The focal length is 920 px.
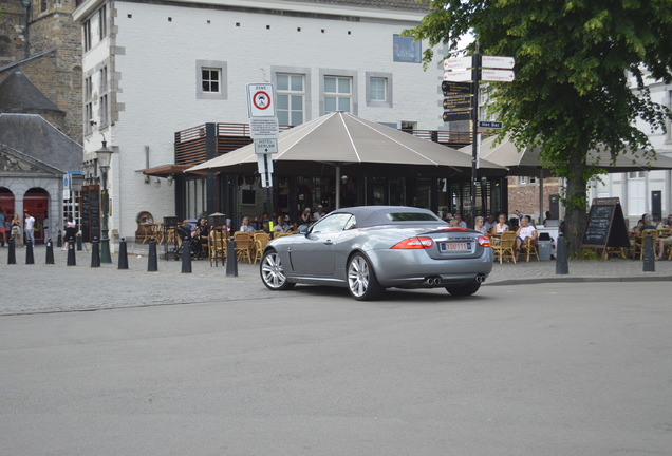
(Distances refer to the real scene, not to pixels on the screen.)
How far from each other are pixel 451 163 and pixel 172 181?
15920 mm

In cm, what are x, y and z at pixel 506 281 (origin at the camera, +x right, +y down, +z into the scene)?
(315, 99, 1703)

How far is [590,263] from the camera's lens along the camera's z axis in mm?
22141

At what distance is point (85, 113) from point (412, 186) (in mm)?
15462

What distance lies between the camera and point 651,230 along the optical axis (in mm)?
23844

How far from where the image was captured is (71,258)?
1032 inches

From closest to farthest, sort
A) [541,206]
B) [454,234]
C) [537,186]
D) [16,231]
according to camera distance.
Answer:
1. [454,234]
2. [541,206]
3. [16,231]
4. [537,186]

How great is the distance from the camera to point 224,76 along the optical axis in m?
38.0

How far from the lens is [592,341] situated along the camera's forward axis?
902 centimetres

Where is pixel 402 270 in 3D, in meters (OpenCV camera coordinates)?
(0.94, 0.61, 13.18)

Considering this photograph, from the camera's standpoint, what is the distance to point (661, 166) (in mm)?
25453

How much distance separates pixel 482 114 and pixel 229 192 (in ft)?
164

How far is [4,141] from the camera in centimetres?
5756

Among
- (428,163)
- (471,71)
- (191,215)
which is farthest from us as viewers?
(191,215)

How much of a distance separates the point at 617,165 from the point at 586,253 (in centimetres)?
348

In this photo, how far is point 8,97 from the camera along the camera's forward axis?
61438 mm

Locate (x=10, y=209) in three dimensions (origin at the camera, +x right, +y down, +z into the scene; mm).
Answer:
(-18046, -1024, 51031)

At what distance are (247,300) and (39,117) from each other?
51198mm

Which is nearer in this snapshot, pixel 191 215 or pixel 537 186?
pixel 191 215

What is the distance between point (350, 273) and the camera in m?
13.9

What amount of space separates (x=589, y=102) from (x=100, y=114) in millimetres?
22238

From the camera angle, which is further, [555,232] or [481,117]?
[481,117]

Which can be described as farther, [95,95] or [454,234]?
[95,95]
